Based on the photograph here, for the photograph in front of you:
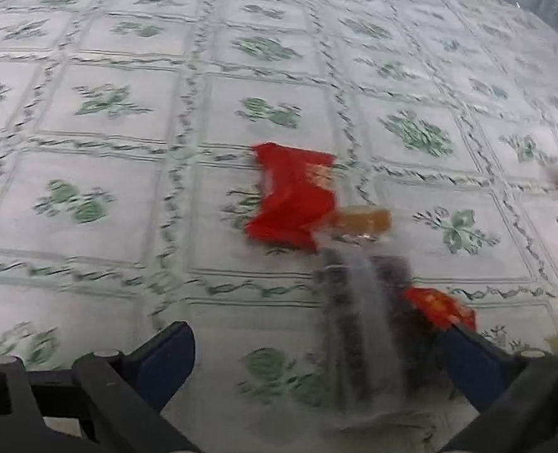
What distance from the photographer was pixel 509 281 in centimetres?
22.9

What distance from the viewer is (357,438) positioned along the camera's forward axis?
0.160 m

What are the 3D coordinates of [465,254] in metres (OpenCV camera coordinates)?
(0.100, 0.016, 0.238)

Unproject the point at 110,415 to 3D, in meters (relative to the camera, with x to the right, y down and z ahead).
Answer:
(-0.030, 0.033, 0.074)

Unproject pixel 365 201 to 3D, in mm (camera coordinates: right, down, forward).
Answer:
(47, -13, 253)

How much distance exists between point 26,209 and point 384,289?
170 mm

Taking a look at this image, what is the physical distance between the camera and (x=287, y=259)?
0.215 meters

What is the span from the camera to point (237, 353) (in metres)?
0.179

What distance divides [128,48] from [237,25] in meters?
0.103

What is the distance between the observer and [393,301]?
0.178 meters

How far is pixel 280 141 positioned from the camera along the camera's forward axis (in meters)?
0.276

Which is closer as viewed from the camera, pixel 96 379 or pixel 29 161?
pixel 96 379

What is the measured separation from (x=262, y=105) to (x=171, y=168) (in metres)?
0.085

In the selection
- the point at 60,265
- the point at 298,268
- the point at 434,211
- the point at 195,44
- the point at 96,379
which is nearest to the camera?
the point at 96,379

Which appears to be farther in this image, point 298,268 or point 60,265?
point 298,268

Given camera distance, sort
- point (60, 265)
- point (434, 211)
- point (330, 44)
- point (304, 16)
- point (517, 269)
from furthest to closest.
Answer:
point (304, 16) → point (330, 44) → point (434, 211) → point (517, 269) → point (60, 265)

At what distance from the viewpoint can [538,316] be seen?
8.45 inches

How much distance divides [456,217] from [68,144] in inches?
8.81

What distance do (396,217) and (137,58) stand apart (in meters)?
0.211

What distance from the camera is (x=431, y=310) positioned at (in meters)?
0.170

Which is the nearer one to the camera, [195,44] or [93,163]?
[93,163]

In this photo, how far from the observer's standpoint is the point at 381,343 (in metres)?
0.167

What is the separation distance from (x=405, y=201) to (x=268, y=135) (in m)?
0.090
